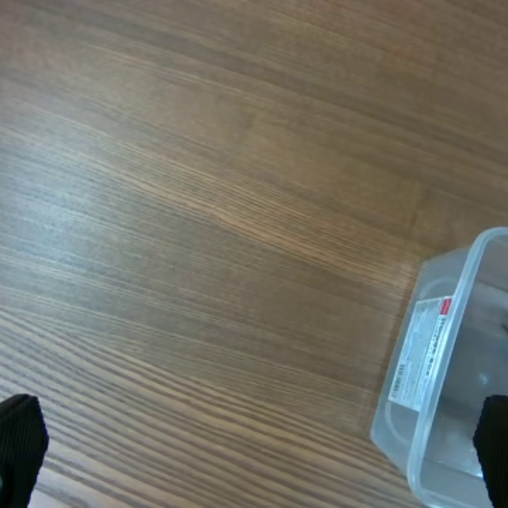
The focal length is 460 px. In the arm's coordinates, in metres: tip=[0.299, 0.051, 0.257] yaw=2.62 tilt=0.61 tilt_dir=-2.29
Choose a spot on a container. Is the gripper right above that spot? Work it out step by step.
Container: at (507, 267)
Spot straight below the gripper: (216, 345)
Offset right in the image ≈ 0.251 m
Offset up in the image ≈ 0.068 m
Image right, in the arm's axes = (cos(yaw), sin(yaw)) = (cos(2.62), sin(2.62)) = (-0.867, 0.498)
Image up, in the arm's axes = (-sin(yaw), cos(yaw)) = (-0.498, -0.867)
Move = offset right × image right + offset up × image up = 0.251 × (-0.867, 0.498) + 0.068 × (-0.498, -0.867) = (-0.251, 0.066) m
New position = tip + move = (0.299, 0.051) + (-0.251, 0.066) = (0.048, 0.117) m
Length of the move = √((-0.251)² + 0.066²) = 0.260 m
Lined up (within 0.02 m)? 0.260 ≥ 0.02, so no
